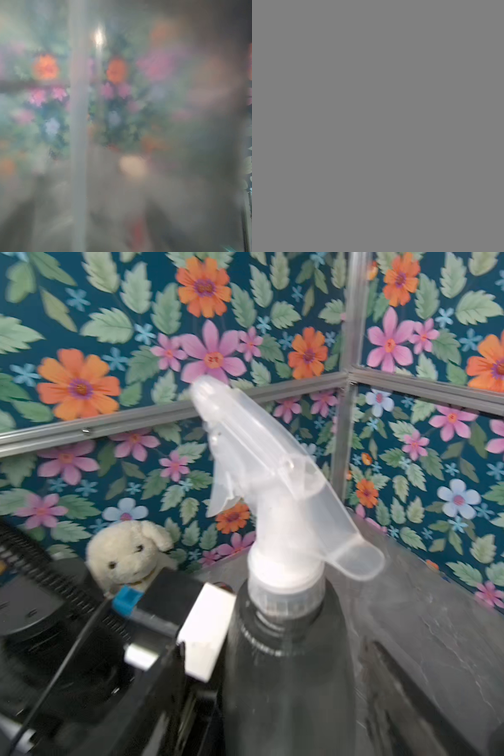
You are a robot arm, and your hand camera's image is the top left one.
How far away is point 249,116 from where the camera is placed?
0.632 m

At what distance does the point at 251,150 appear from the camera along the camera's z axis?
0.648 meters

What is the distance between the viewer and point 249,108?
62.9 cm

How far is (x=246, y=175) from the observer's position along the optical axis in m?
0.664
